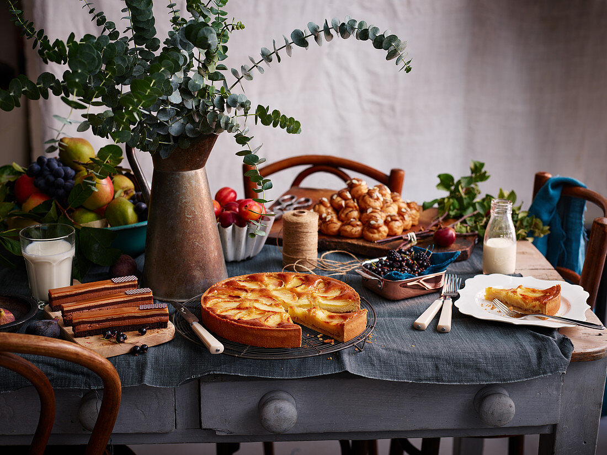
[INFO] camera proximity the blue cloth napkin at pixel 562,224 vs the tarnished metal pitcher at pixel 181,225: The tarnished metal pitcher
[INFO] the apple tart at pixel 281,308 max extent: 0.25 meters
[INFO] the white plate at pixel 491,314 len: 0.21 meters
